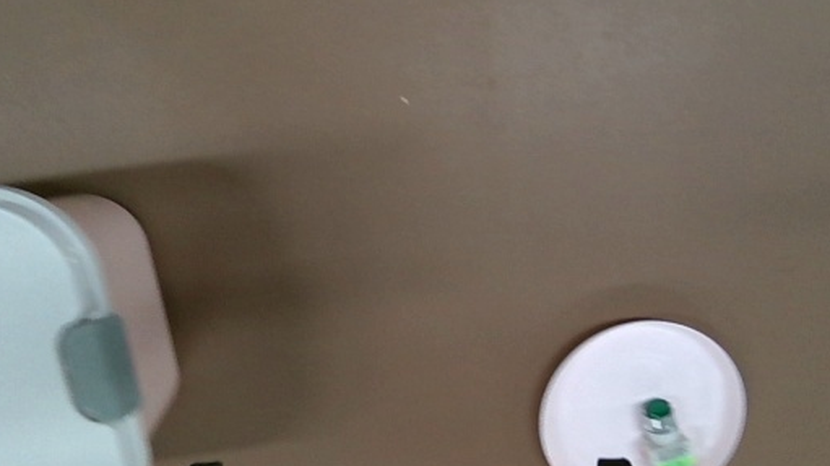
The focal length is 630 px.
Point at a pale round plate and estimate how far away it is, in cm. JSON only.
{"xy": [632, 362], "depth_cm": 56.1}
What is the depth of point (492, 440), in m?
0.577
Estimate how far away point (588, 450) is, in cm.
57.7
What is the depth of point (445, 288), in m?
0.543
